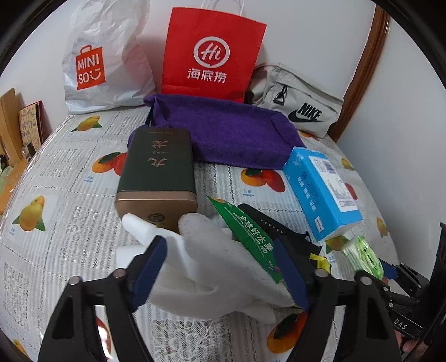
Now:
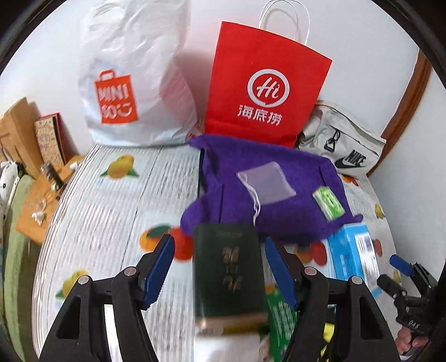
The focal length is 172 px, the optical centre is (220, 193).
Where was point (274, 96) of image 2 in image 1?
[216, 58]
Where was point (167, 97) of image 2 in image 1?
[128, 62]
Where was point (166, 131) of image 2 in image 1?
[127, 92]
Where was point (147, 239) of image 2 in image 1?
[99, 163]
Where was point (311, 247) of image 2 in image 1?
[262, 172]
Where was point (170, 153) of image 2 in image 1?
[130, 111]
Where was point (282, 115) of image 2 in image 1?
[226, 73]
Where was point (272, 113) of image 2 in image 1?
[217, 73]
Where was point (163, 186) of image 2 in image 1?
[120, 130]
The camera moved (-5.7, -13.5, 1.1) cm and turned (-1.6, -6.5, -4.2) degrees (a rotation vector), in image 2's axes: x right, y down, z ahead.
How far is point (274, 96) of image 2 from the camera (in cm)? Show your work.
In image 1: (216, 58)
Lens distortion: too large to triangulate
Estimated depth ≈ 29.3 cm
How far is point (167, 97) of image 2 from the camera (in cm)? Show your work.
In image 1: (128, 62)
Lens distortion: too large to triangulate
Estimated depth ≈ 24.0 cm
